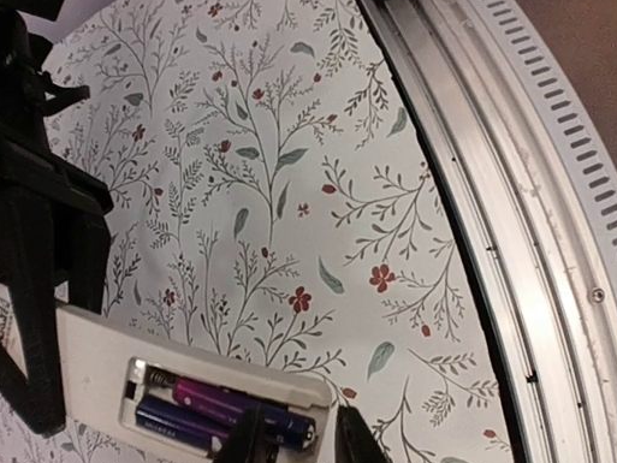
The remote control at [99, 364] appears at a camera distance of 4.5 inches.
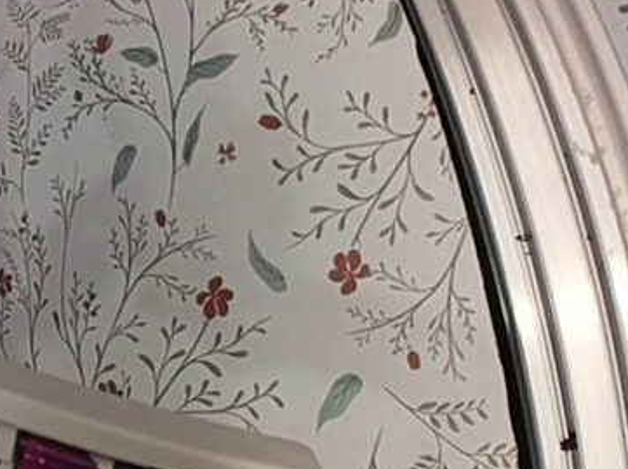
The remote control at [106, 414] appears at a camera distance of 3.8 inches.
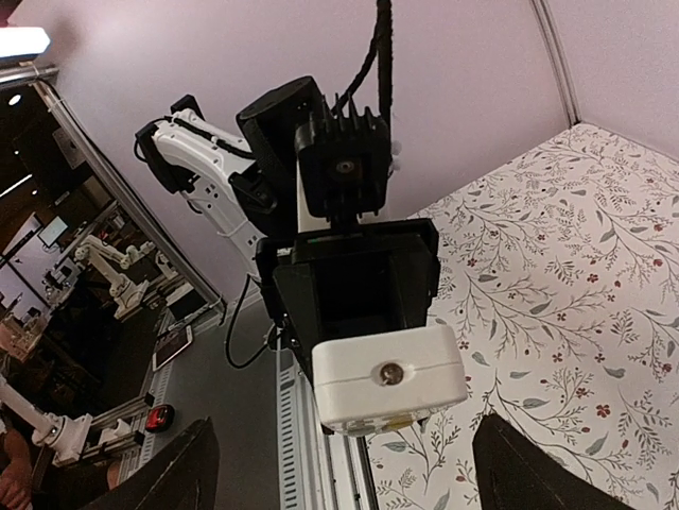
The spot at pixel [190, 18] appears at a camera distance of 22.0 inches.
